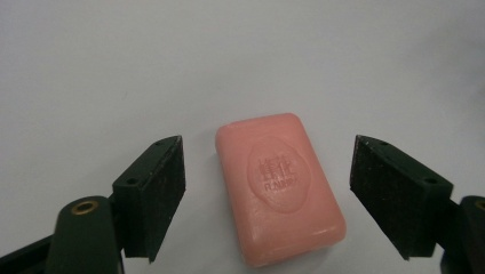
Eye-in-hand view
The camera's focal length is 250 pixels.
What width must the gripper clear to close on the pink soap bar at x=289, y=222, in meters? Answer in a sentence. For the pink soap bar at x=289, y=222, the width is 0.050 meters.
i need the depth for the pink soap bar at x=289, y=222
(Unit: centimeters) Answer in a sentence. From where the picture was taken, the pink soap bar at x=289, y=222 is about 11.6 centimeters away.
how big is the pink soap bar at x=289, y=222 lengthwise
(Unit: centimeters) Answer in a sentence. The overall length of the pink soap bar at x=289, y=222 works out to 7.4 centimeters.
